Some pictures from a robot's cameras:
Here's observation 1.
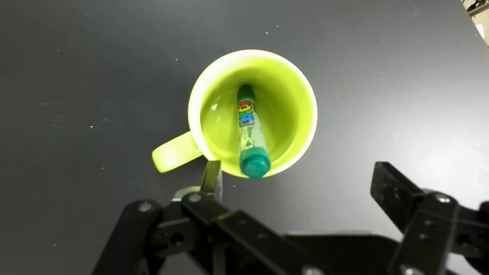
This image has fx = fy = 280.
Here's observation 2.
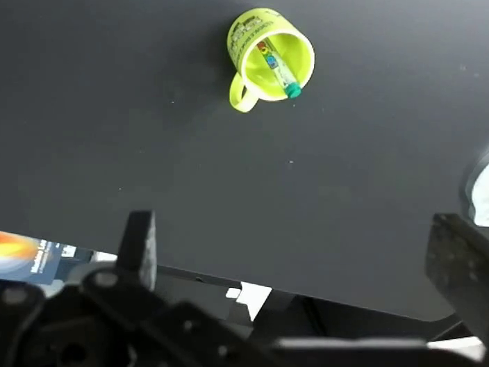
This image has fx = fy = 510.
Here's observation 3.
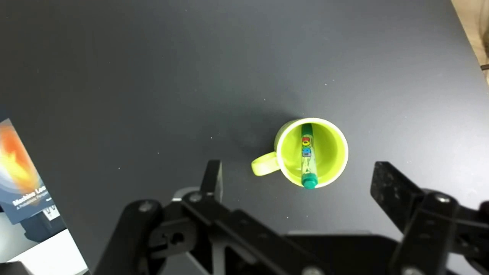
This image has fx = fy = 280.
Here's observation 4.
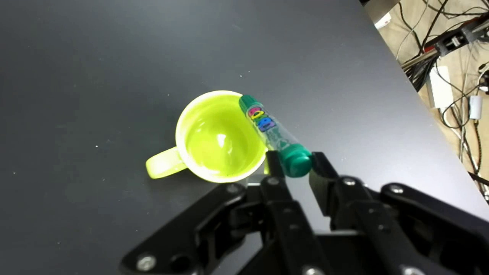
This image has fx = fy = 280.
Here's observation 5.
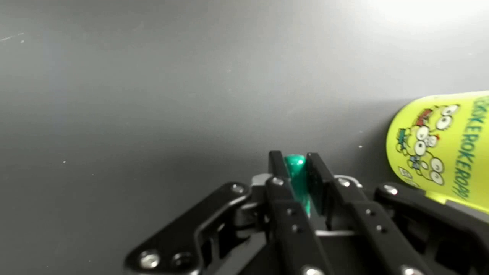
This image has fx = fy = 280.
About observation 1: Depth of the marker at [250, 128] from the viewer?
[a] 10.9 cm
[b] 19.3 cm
b
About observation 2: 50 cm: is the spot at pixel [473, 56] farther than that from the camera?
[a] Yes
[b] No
a
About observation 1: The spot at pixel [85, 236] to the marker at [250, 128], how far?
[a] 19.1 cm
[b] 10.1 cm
a
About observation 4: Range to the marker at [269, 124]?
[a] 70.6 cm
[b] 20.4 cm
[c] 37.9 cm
b
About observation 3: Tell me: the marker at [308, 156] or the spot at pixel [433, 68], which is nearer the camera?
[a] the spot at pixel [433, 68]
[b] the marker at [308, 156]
b
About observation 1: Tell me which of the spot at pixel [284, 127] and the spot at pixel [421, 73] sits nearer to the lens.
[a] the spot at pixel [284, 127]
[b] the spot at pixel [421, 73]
a
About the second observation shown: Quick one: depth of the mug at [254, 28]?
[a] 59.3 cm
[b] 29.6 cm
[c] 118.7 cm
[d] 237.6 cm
a
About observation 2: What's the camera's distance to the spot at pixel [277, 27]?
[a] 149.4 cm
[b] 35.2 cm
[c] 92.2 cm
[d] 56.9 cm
d
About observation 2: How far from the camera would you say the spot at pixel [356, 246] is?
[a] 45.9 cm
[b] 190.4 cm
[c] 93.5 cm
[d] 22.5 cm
c
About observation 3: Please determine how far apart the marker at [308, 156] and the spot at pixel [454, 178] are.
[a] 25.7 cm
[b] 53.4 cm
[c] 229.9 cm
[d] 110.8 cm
a
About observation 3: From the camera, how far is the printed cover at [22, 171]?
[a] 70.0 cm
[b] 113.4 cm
a
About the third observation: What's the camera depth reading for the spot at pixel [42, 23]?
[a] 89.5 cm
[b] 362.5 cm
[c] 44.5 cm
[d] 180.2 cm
c
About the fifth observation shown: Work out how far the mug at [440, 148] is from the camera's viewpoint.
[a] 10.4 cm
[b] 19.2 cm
b
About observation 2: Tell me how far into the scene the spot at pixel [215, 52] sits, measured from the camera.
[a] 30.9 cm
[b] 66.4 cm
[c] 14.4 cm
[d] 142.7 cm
b
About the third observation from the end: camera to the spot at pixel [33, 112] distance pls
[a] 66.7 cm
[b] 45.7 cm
b
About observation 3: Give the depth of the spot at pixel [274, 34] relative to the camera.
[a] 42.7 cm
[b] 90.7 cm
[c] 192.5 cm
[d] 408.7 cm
a
